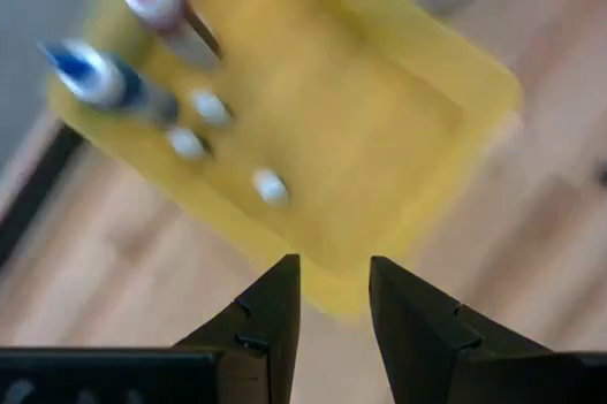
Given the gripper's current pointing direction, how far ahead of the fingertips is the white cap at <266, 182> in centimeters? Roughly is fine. 16 cm
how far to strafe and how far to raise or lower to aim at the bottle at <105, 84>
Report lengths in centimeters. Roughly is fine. Left 12 cm, then up 5 cm
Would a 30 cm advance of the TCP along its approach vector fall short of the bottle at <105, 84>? No
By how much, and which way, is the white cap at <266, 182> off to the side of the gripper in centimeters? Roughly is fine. Left 4 cm
